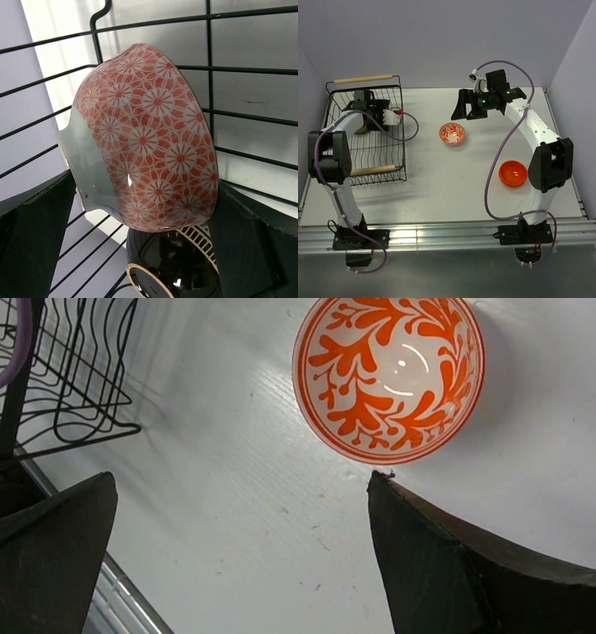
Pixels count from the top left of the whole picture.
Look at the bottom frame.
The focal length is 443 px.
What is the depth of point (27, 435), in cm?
60.4
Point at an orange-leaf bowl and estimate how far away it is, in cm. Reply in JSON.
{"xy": [390, 364], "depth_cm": 29.9}
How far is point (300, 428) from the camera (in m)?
0.359
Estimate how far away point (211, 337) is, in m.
0.401
